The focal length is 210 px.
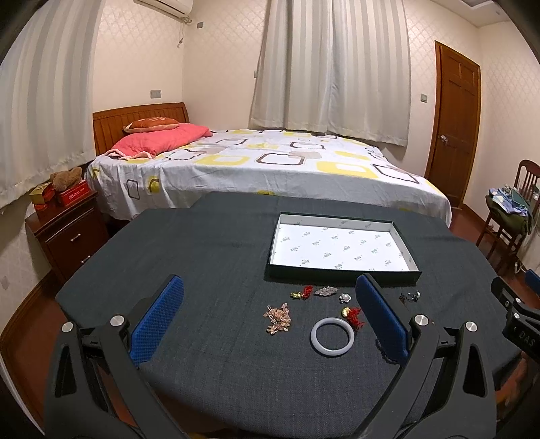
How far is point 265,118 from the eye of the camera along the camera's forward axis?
6.404ft

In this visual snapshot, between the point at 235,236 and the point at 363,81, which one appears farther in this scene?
the point at 363,81

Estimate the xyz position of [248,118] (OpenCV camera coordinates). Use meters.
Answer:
(-0.234, -1.074, 2.052)

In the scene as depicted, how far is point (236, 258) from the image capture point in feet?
1.45

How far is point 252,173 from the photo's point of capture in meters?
0.81

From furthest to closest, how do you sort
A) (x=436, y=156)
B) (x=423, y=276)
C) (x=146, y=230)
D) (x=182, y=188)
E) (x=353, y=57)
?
(x=436, y=156)
(x=353, y=57)
(x=182, y=188)
(x=146, y=230)
(x=423, y=276)

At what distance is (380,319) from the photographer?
76mm

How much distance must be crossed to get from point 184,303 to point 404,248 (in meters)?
0.50

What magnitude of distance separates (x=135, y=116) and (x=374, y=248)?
191.8 centimetres

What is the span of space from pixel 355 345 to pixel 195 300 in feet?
0.92

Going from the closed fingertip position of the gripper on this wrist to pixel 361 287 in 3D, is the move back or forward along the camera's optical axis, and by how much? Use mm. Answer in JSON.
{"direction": "back", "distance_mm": 30}

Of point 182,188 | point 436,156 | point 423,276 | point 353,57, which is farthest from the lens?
point 436,156

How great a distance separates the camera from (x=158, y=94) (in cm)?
163.6

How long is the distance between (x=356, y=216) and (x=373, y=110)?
165.2cm

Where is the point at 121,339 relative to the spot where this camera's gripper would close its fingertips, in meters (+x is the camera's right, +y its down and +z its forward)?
(-0.056, 0.011, -0.077)

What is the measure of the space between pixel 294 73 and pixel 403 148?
4.579 feet

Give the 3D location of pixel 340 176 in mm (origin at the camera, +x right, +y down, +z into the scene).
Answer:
(264, -159, 748)

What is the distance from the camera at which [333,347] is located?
26.0 centimetres

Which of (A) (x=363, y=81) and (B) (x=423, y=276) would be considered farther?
(A) (x=363, y=81)

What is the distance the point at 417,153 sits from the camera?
1834 millimetres

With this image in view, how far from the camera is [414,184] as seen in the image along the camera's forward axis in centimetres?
73.6

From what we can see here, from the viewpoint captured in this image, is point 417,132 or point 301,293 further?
point 417,132

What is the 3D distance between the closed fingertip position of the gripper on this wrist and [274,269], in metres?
0.26

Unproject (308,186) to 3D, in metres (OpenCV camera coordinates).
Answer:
(0.146, -0.120, 0.780)

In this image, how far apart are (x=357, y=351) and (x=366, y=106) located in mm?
2091

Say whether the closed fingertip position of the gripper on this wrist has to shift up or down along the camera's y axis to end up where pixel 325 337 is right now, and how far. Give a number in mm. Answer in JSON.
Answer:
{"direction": "down", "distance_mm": 149}

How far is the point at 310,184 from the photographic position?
77.7cm
